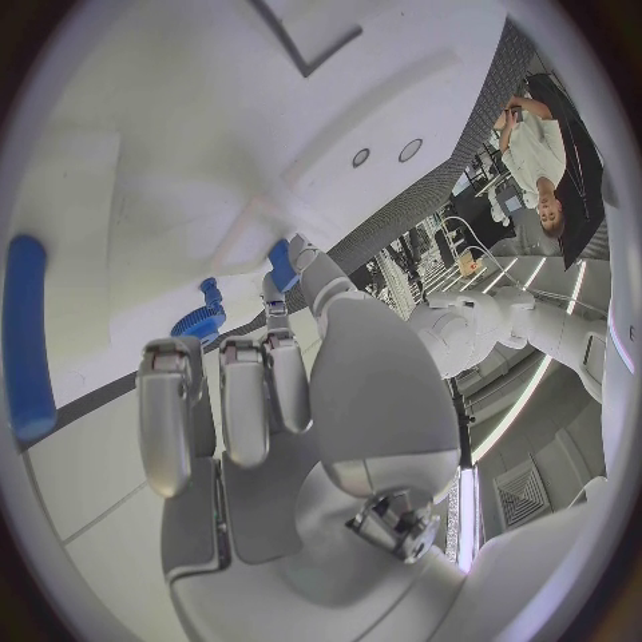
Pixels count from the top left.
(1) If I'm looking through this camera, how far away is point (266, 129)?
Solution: 5.5 cm
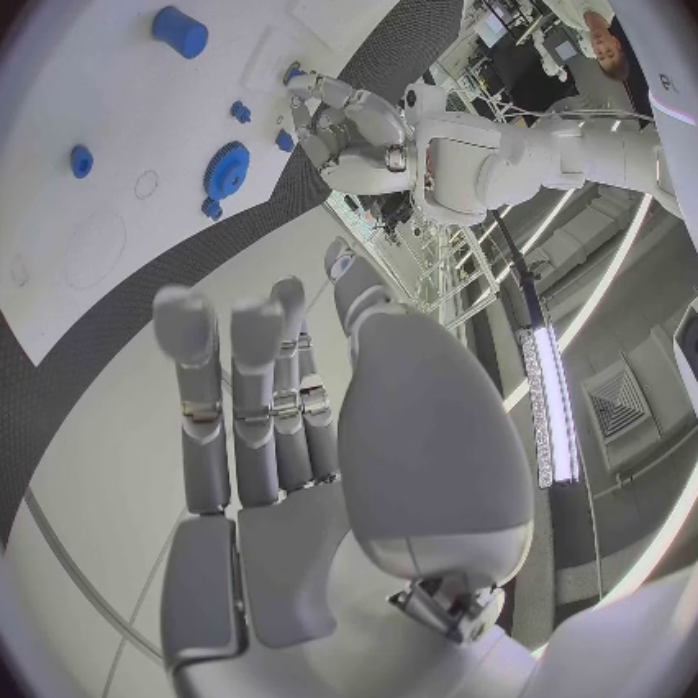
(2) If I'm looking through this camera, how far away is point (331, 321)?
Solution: 141.7 cm
